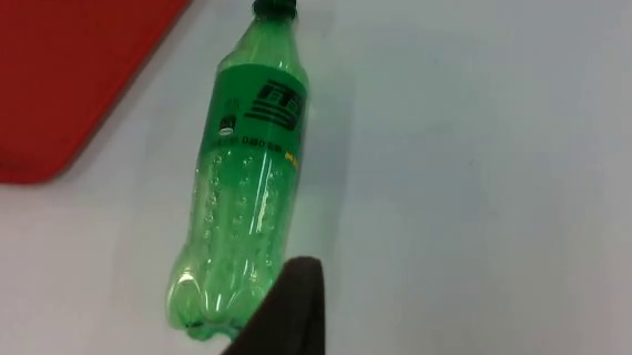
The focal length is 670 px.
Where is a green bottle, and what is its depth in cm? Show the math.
Location: (227, 265)
Edges: (198, 152), (297, 174)
Size in pixels = sqrt((297 - 198)^2 + (174 - 152)^2) = 101 px
Physical size ≈ 5.9 cm
Depth = focal length * physical size / size in pixels = 670 * 5.9 / 101 = 39.1 cm
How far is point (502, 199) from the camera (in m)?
0.433
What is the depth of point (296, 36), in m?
0.506
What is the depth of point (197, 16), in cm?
51.7
